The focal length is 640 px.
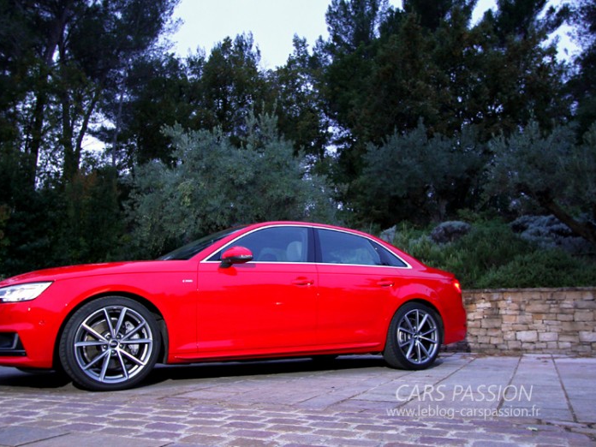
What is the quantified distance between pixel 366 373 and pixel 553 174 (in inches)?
307

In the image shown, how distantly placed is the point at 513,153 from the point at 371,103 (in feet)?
51.9

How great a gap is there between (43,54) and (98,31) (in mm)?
2753

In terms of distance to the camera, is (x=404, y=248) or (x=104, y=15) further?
(x=104, y=15)

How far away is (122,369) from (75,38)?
2854cm

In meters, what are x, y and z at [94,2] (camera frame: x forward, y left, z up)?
(30.07, 9.51, 10.36)

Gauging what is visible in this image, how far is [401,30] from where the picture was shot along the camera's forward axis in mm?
27233

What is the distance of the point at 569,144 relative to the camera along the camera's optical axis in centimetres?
1366

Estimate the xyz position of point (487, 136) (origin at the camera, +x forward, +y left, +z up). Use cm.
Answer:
(2524, -756, 346)

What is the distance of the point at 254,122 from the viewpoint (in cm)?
1405

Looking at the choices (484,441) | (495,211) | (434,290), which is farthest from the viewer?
(495,211)

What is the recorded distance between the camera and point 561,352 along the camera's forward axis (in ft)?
34.5

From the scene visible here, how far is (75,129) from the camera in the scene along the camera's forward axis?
103 ft

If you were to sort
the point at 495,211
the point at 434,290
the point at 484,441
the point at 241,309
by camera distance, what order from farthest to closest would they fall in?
the point at 495,211 > the point at 434,290 > the point at 241,309 > the point at 484,441

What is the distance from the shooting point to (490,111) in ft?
87.2

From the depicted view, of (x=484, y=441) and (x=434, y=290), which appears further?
(x=434, y=290)

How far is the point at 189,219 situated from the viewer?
1270 cm

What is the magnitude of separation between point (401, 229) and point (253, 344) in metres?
15.1

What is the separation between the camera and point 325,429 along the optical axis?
12.2 feet

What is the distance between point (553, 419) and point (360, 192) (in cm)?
2079

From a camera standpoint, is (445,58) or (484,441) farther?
(445,58)

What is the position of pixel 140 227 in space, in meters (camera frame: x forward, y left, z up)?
(14.04, 3.46, -0.08)

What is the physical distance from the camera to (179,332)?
544 centimetres
